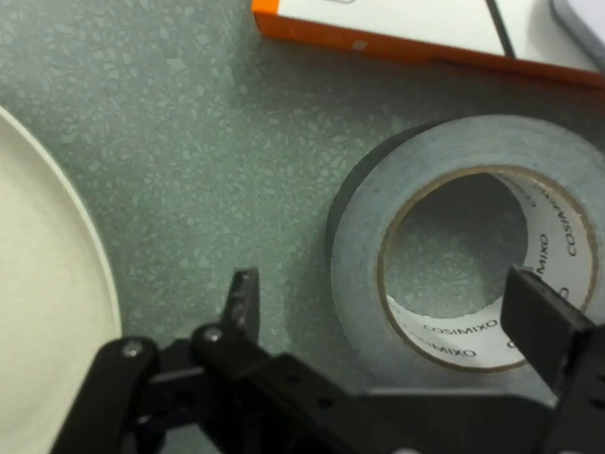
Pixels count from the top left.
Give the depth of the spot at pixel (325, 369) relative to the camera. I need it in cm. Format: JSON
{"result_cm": 23.8}
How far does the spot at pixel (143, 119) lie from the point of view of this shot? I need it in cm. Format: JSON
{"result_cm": 21.5}
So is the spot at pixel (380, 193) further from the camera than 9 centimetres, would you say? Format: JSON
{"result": true}
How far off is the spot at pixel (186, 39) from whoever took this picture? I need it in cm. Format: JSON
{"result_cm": 20.7}
